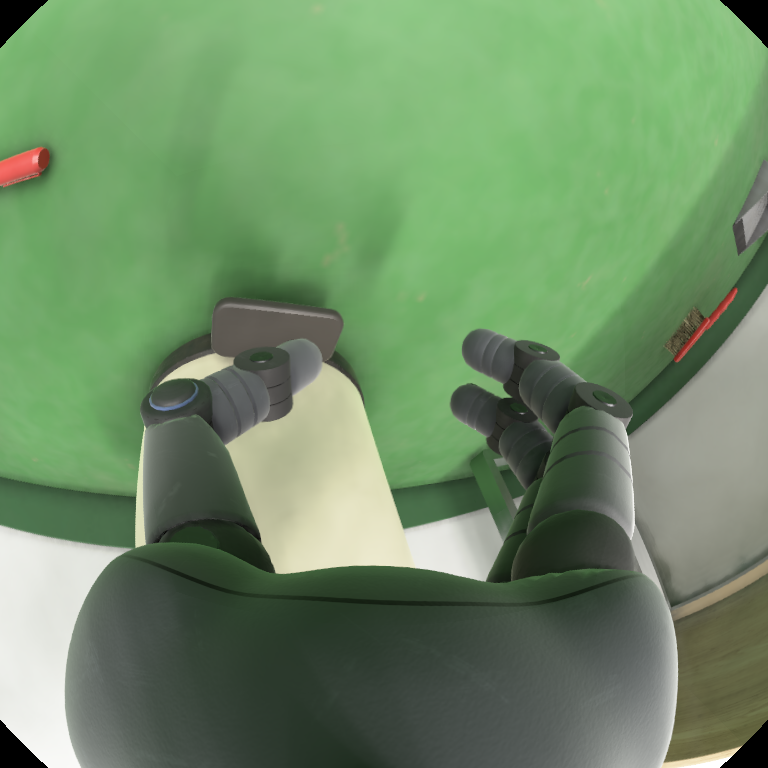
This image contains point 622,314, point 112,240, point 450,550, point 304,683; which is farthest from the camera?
point 450,550

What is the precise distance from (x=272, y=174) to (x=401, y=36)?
12.4 centimetres

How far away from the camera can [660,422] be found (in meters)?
0.779

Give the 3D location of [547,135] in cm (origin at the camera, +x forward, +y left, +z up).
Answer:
(16.6, -13.2, 20.1)

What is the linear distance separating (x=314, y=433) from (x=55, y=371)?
29.2 cm

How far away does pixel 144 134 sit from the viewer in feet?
0.325

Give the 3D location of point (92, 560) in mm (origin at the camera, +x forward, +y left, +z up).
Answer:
(294, 505, -306)

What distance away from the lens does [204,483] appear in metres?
0.059

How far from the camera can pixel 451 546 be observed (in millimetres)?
652

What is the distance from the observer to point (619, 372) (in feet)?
1.994

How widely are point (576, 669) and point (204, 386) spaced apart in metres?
0.116

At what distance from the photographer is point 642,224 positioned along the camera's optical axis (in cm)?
25.7

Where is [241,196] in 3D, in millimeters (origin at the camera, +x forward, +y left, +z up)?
(159, 93, 122)

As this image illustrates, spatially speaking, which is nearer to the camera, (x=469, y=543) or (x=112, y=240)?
(x=112, y=240)

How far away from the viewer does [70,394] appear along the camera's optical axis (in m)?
0.211

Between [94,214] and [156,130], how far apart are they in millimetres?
73

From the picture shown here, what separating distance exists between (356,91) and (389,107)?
0.079 ft

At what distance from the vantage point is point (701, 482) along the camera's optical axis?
601 mm

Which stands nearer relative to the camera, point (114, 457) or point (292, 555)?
point (292, 555)

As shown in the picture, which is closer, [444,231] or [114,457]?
[444,231]

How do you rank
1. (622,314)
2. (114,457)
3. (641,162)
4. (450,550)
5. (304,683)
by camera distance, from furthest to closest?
(450,550) → (622,314) → (114,457) → (641,162) → (304,683)

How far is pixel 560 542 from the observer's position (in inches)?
1.61

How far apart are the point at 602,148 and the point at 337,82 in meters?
0.243
